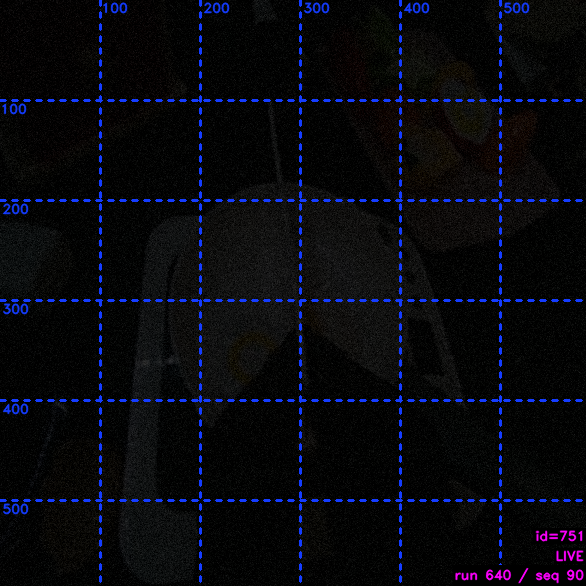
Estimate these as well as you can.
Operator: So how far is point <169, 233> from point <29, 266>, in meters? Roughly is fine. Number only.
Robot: 0.09
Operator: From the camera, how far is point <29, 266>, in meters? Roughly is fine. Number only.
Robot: 0.24
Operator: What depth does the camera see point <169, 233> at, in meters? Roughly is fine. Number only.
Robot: 0.27
